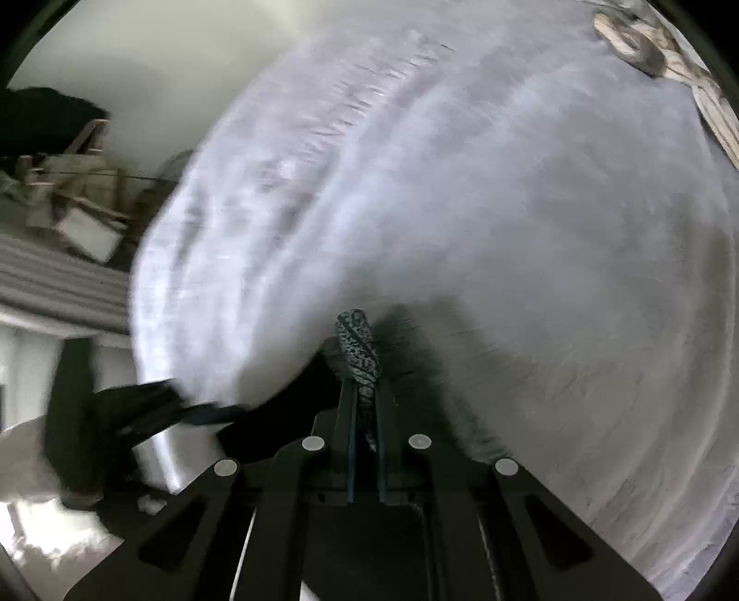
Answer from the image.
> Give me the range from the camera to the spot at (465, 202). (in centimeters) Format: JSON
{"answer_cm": 15.6}
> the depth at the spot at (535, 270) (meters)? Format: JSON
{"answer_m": 0.131}
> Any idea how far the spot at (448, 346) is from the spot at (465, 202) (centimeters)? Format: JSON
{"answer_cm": 8.8}
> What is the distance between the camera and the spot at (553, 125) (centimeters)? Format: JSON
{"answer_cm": 13.1}
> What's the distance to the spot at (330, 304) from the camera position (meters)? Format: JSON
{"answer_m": 0.191}
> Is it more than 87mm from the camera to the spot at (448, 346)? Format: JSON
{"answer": true}
